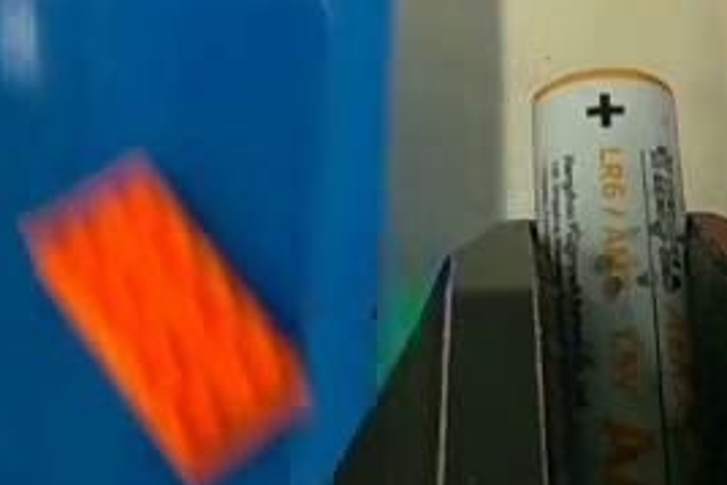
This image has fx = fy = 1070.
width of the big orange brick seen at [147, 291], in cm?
3.1cm
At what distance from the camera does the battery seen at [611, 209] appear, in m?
0.093m
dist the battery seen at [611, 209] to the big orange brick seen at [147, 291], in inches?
5.9in
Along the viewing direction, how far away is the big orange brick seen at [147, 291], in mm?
220mm
